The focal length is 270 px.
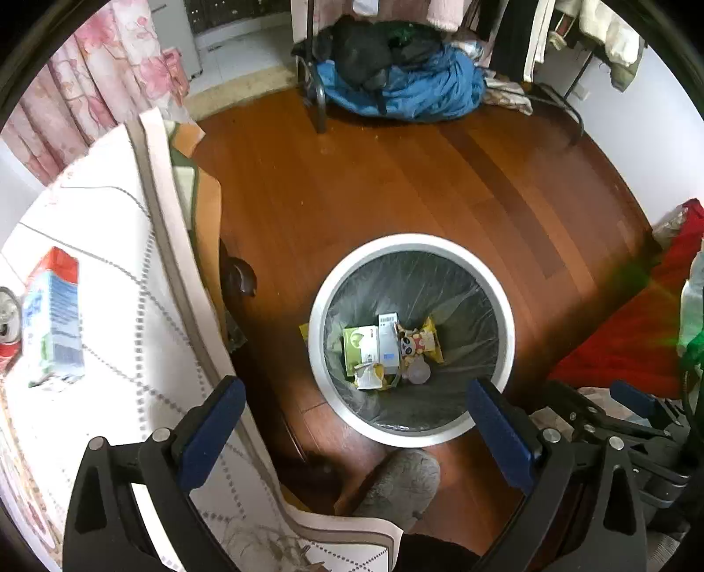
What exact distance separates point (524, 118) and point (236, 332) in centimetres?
145.2

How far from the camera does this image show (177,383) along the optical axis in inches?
5.14

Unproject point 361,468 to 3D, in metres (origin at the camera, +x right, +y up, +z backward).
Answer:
(0.014, -0.345, -0.473)

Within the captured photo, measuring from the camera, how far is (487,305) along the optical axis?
32.0 cm

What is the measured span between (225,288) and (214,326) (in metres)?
0.322

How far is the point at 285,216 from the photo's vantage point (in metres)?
0.629

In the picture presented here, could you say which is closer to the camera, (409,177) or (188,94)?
(409,177)

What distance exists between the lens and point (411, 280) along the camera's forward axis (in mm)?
392

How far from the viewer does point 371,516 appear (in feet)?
1.217

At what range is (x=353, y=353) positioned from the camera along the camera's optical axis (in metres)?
0.458

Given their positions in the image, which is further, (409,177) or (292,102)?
(292,102)

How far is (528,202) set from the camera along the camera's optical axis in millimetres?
707

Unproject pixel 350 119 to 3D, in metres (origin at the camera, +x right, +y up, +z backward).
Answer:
(-0.011, 0.588, -0.754)

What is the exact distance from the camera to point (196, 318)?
18.4cm

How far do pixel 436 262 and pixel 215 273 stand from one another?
0.961 feet

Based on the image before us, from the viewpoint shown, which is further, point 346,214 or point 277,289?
point 346,214

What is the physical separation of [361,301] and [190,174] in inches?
11.76

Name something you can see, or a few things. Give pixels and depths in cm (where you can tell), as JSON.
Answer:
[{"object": "pale round cup", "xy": [417, 371], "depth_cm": 44.8}, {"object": "crumpled wrapper", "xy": [367, 379], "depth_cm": 43.8}, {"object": "round white-rimmed trash bin", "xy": [412, 434], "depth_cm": 26.2}, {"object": "green-and-white box", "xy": [361, 349], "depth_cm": 45.6}, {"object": "yellow snack wrapper", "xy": [419, 342], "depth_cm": 43.8}, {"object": "blue-and-white carton", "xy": [53, 316]}]
